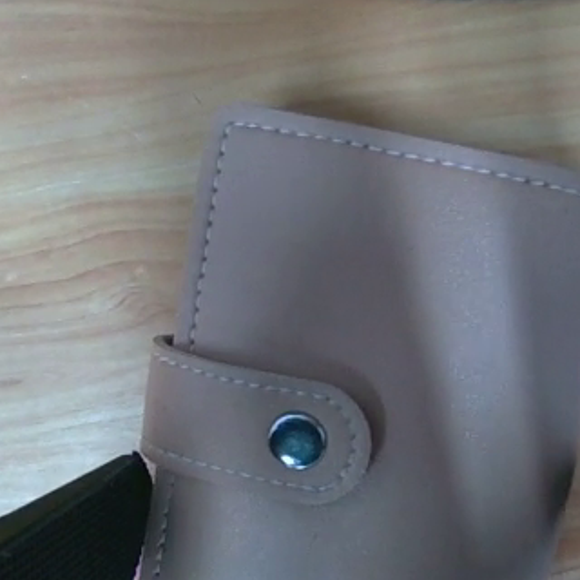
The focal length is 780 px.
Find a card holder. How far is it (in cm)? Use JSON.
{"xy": [376, 363], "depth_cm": 13.1}
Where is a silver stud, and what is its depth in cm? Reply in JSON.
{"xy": [296, 435], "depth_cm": 13.0}
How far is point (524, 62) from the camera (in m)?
0.15
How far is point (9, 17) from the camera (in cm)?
14.4
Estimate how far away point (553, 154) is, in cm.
15.0
